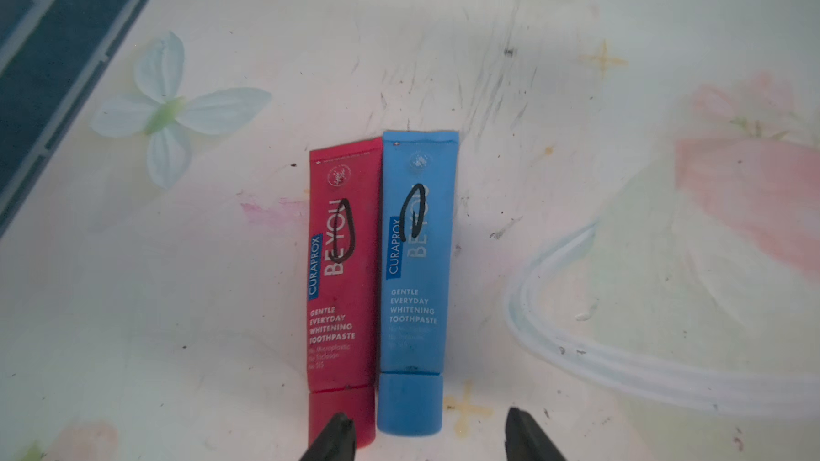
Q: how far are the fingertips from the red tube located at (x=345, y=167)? 13.0cm
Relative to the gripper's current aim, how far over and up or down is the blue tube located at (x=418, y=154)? Left: 0.7cm, up: 4.8cm
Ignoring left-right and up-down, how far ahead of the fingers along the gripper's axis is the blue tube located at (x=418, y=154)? 11.0cm
